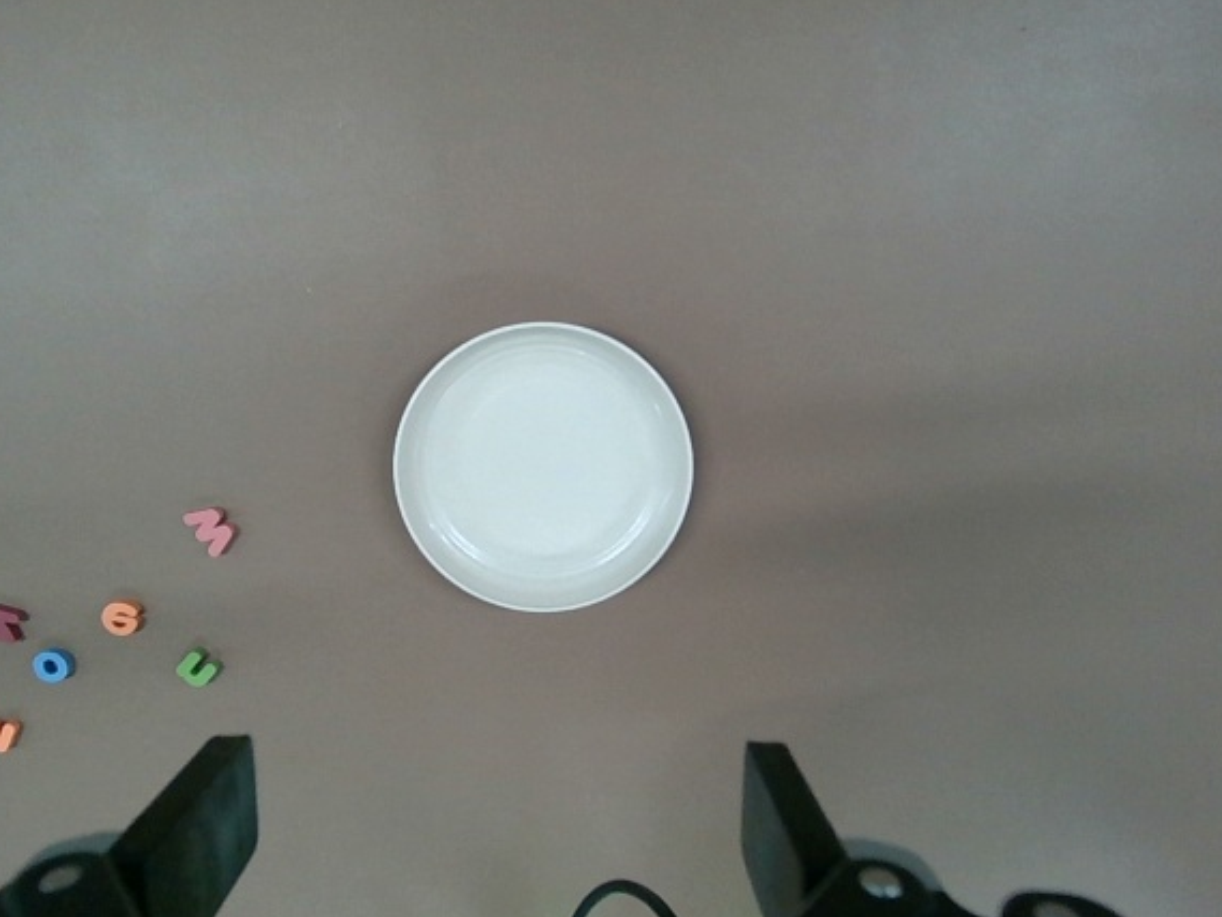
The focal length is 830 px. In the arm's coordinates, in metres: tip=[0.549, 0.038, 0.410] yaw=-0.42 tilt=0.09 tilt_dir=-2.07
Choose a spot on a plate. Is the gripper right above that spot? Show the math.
Plate: at (544, 456)
Where the gripper would land: (543, 422)
Offset right in the picture ~ 0.001 m
Offset up in the picture ~ -0.024 m
Picture right, in the arm's axes = (cos(yaw), sin(yaw)) = (cos(-0.42), sin(-0.42)) = (0.913, -0.408)
Picture up, in the arm's axes = (-sin(yaw), cos(yaw)) = (0.408, 0.913)
Move = offset right * picture right + offset up * picture up = 0.001 * (0.913, -0.408) + (-0.024) * (0.408, 0.913) = (-0.009, -0.022) m
Target = tip + move = (0.549, 0.038) + (-0.009, -0.022) = (0.540, 0.016) m
Length of the move = sqrt((-0.009)**2 + (-0.022)**2) = 0.024 m
Lined up (within 0.02 m)? 0.024 >= 0.02, so no
